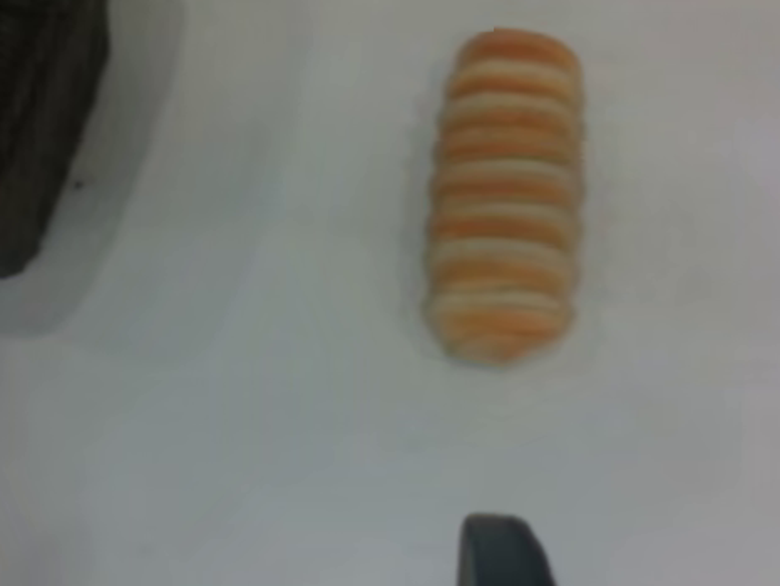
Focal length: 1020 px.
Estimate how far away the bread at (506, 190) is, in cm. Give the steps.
True size: about 14.3 cm
Endpoints: (496, 364), (516, 31)
Size in pixels = sqrt((516 - 496)^2 + (364 - 31)^2) = 334 px
Distance = focal length * true size / size in pixels = 1020 * 14.3 / 334 = 43.7 cm
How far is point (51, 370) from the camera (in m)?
0.460
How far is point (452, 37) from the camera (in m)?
0.490
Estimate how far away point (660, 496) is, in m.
0.411
